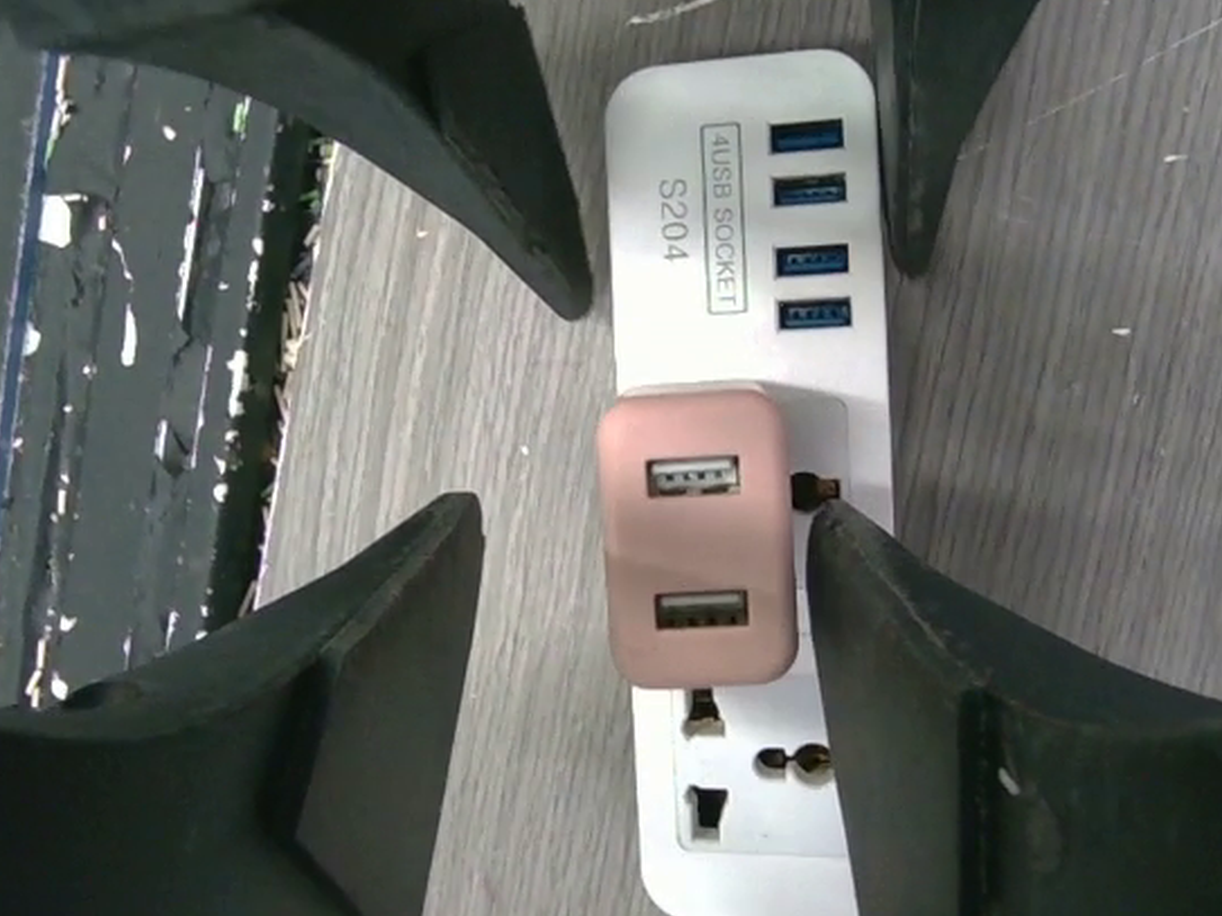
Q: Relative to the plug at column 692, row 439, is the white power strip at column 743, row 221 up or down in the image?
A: Up.
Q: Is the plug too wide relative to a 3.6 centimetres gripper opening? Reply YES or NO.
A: NO.
